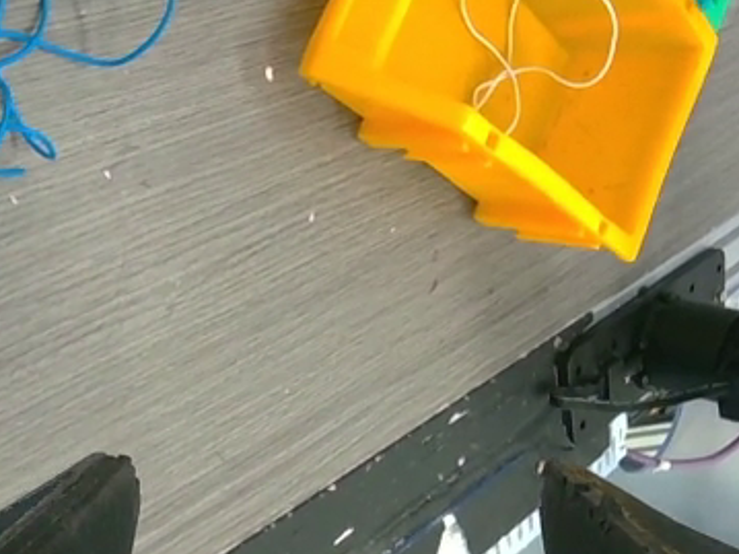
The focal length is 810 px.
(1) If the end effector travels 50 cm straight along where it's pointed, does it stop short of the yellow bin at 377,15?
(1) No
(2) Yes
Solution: 1
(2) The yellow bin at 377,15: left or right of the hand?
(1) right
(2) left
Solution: 1
